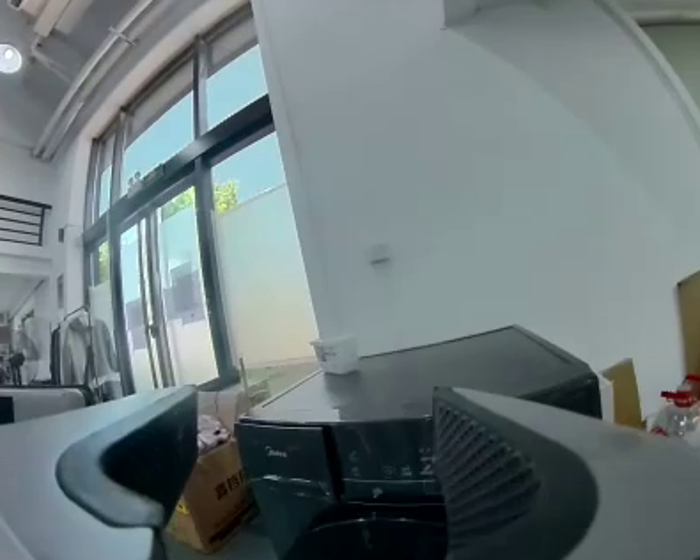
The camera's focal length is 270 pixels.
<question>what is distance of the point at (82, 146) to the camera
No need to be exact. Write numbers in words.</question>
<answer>Three thousand fifteen millimetres</answer>
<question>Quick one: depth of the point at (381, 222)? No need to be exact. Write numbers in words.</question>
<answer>One thousand two hundred ninety-one millimetres</answer>
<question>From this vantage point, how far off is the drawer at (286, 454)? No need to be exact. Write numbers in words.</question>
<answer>Four hundred eight millimetres</answer>
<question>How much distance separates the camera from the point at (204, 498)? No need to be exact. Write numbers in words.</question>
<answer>Nine hundred forty-five millimetres</answer>
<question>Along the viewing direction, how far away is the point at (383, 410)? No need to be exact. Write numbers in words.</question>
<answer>Four hundred eight millimetres</answer>
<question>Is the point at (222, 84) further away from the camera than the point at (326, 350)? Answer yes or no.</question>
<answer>Yes</answer>
